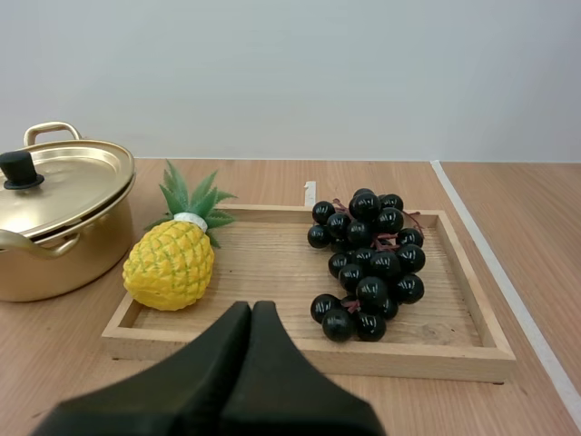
the depth at pixel (x=451, y=408)?
=> approximately 211 mm
Based on this photo, what's the distance between pixel (x=21, y=39) and pixel (x=451, y=408)?
=> approximately 567 mm
Tell me the distance between the camera and pixel (x=21, y=39).
=> approximately 412 mm
Which one is less deep in the scene, pixel (x=333, y=153) or pixel (x=520, y=422)?
=> pixel (x=520, y=422)
Is pixel (x=353, y=208) farther from the camera than pixel (x=417, y=332), or is it the other way around?
=> pixel (x=353, y=208)
